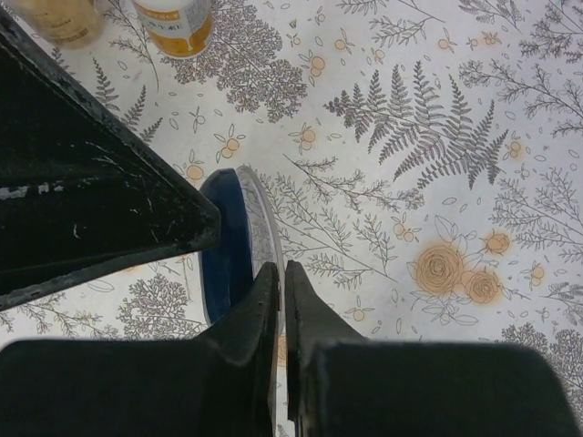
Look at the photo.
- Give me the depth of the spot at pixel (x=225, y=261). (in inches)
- Approximately 5.5 in.
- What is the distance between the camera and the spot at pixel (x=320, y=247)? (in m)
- Looks like 0.317 m.
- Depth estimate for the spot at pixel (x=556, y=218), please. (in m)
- It's about 0.341 m away.
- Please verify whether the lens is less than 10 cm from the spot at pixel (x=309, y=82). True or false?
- False.
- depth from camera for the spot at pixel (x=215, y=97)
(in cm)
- Around 31.0 cm.
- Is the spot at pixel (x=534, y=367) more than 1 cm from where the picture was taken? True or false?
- True.
